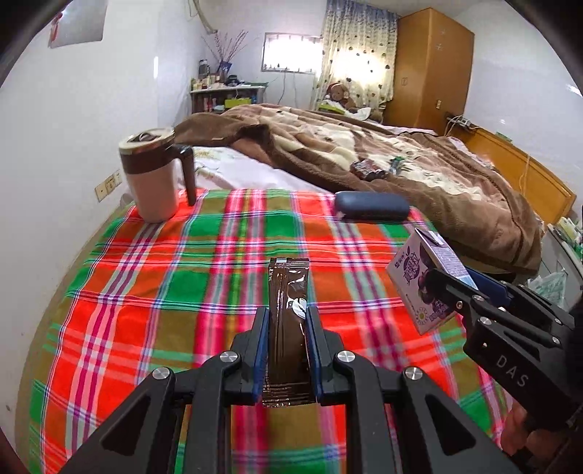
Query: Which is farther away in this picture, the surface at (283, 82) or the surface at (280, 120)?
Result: the surface at (283, 82)
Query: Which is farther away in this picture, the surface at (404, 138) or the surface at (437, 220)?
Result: the surface at (404, 138)
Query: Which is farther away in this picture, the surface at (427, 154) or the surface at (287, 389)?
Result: the surface at (427, 154)
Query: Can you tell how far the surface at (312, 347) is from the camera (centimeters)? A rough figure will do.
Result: approx. 9 cm
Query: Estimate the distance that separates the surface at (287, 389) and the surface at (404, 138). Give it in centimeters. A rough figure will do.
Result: approx. 176 cm
